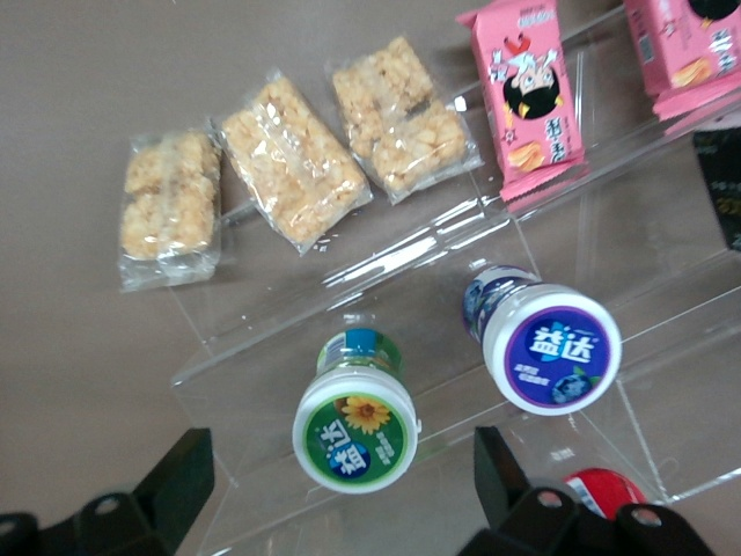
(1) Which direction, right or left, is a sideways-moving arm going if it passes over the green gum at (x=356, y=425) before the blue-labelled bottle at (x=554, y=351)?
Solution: right
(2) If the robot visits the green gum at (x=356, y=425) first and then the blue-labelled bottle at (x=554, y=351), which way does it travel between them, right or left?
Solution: right
